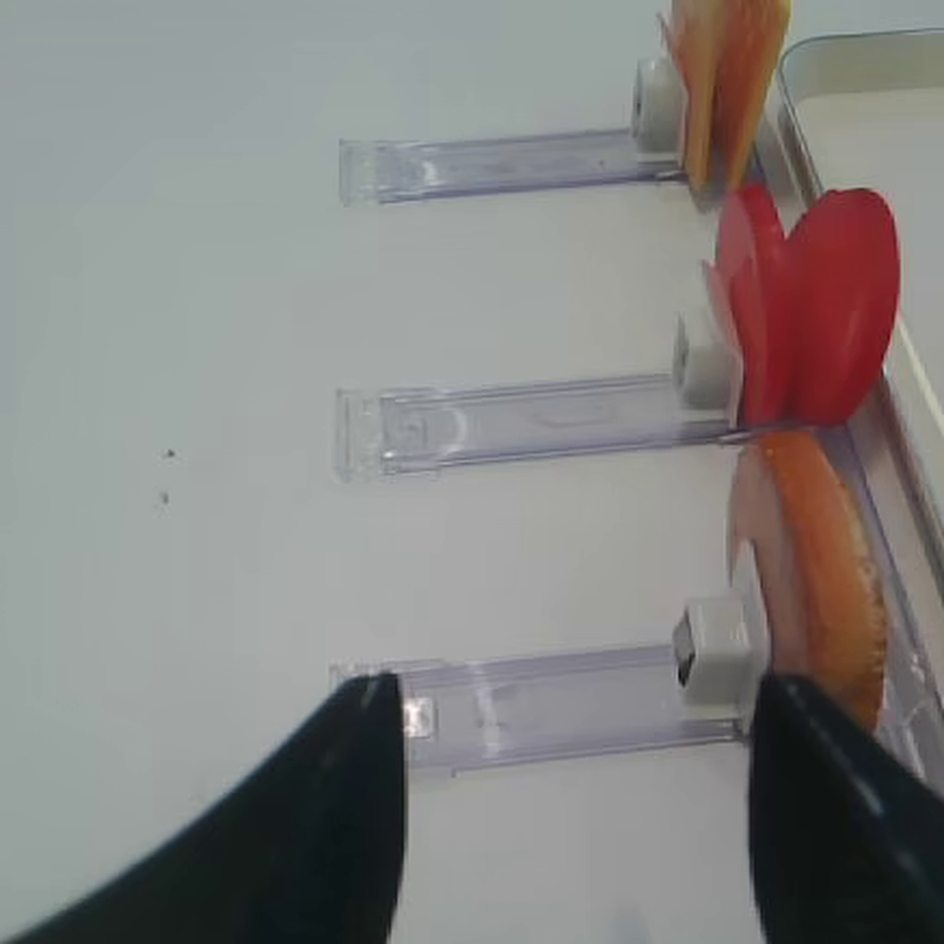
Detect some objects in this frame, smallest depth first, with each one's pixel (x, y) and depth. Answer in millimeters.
1. orange toy food slice: [754, 33], 410 mm
2. orange toy food slice: [692, 33], 436 mm

